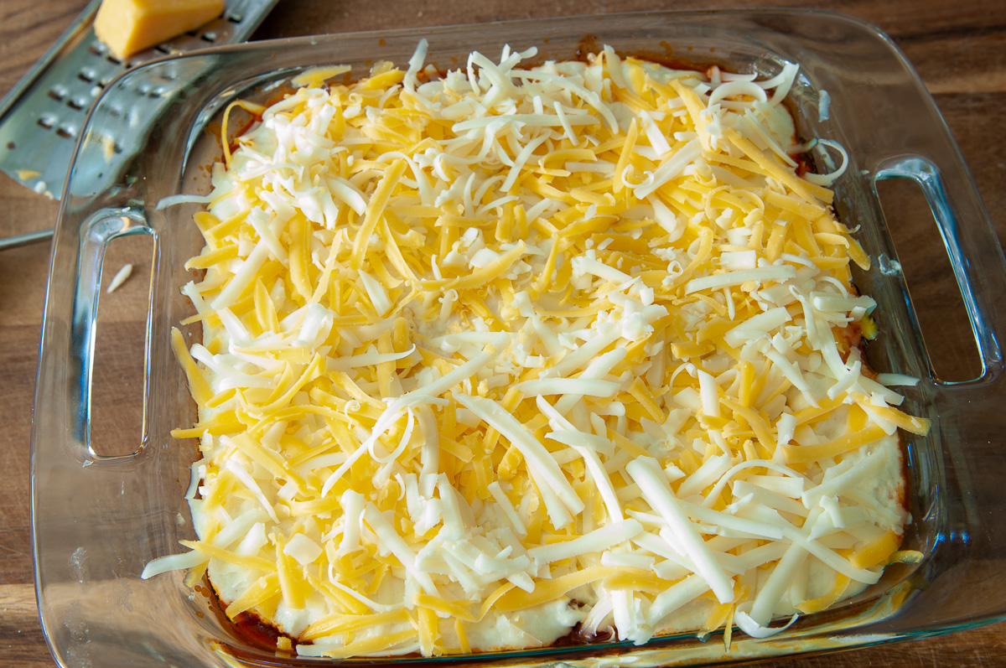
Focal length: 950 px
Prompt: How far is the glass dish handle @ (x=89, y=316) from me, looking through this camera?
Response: about 26.7 centimeters

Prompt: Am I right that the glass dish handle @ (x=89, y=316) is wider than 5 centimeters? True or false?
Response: false

